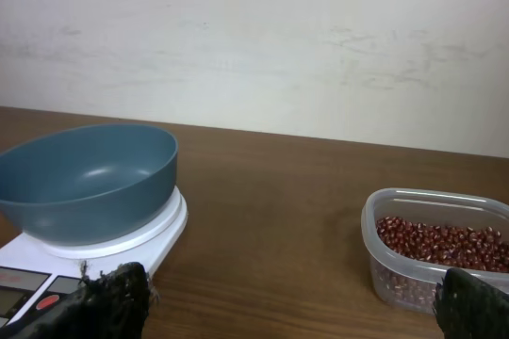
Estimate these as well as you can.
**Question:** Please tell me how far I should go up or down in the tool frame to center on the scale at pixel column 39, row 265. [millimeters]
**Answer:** down 127

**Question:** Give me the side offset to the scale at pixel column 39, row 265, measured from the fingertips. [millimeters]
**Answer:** left 240

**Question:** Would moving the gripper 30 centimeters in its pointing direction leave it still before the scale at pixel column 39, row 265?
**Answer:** no

